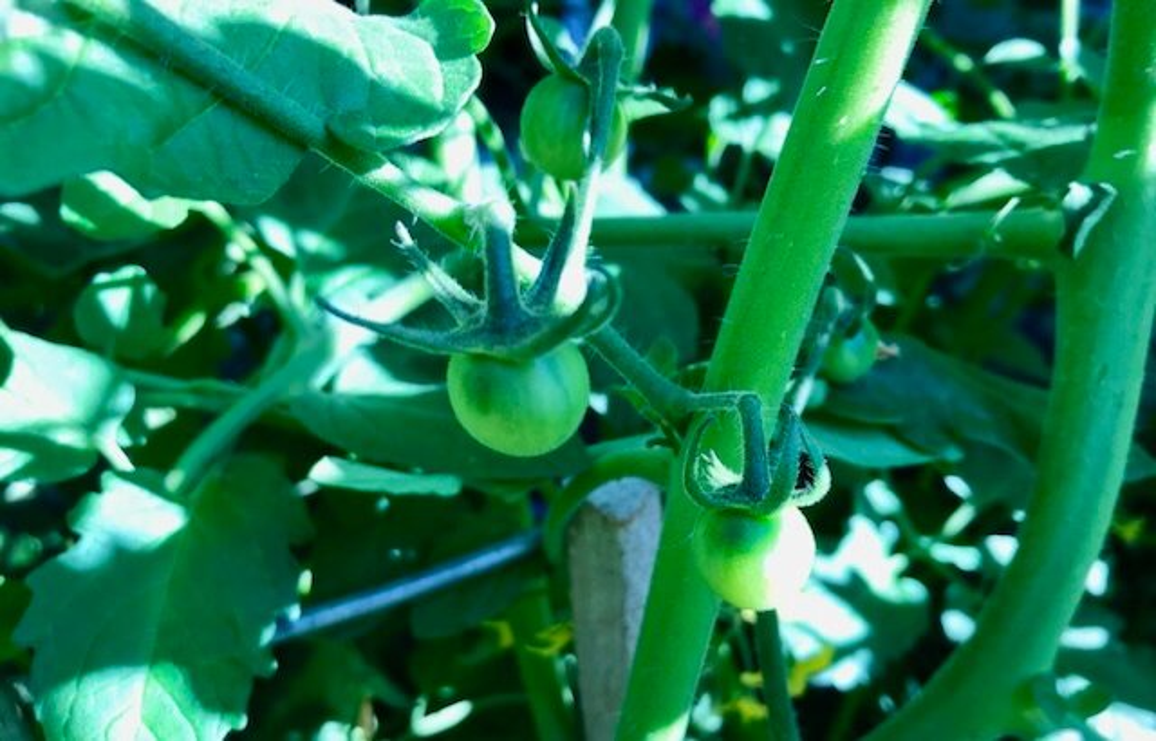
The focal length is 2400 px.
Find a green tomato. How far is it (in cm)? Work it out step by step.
Position in the image: (521, 400)
Opposite edges: (450, 400), (589, 396)
Size in pixels = sqrt((589 - 450)**2 + (400 - 396)**2) = 139 px
True size ~ 1.5 cm
Distance from the camera = focal length * true size / size in pixels = 2400 * 1.5 / 139 = 25.9 cm
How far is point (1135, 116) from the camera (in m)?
0.318
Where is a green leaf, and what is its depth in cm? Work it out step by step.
Position in the image: (419, 436)
Opposite edges: (289, 407), (586, 465)
Size in pixels = sqrt((586 - 289)**2 + (465 - 407)**2) = 303 px
True size ~ 4.2 cm
Distance from the camera = focal length * true size / size in pixels = 2400 * 4.2 / 303 = 33.3 cm
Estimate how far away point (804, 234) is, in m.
0.282
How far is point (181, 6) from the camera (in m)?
0.268
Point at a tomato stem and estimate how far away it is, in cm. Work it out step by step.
Position in the image: (855, 235)
Opposite edges: (519, 235), (1061, 235)
Size in pixels = 1061 - 519 = 542 px
True size ~ 7.6 cm
Distance from the camera = focal length * true size / size in pixels = 2400 * 7.6 / 542 = 33.7 cm
